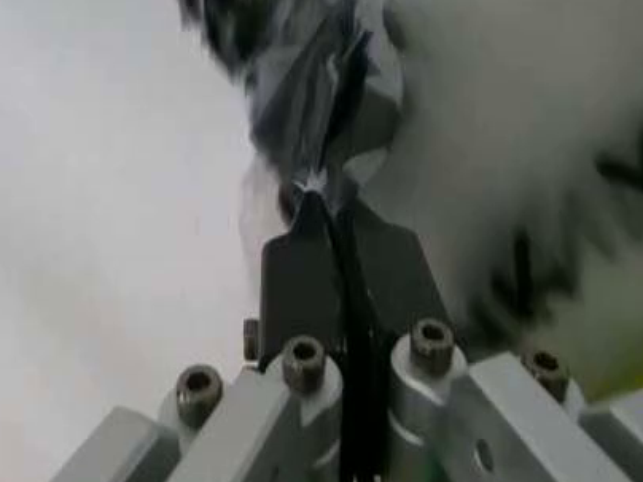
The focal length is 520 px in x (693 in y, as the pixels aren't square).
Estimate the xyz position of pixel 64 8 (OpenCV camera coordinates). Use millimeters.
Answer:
(-126, -85, 237)

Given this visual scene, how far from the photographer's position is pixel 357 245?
112 mm

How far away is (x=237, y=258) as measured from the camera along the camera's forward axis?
285 mm

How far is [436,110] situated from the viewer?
17.5 cm

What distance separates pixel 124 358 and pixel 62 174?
130mm

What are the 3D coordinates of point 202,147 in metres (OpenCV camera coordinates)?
(-0.060, -0.035, 0.253)

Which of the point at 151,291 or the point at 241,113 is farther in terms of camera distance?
the point at 151,291

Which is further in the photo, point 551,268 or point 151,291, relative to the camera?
point 151,291

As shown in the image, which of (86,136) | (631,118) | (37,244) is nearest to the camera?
(631,118)

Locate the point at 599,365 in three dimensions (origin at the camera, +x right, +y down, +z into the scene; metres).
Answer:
(0.110, 0.037, 0.216)

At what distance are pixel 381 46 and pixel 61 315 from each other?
0.33 m

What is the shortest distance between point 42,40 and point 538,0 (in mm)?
232

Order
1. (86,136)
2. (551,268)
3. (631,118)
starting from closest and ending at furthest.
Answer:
(631,118), (551,268), (86,136)

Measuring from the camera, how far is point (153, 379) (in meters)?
0.39

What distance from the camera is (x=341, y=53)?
0.14 metres

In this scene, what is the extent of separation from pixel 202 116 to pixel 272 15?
3.38 inches

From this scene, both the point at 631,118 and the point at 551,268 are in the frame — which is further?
the point at 551,268

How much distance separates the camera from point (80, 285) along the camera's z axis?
356 millimetres

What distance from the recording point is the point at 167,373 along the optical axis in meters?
0.38

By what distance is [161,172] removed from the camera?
272 millimetres

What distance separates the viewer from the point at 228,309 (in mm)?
312

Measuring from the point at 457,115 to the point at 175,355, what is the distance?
9.97 inches

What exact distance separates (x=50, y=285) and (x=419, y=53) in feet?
1.04
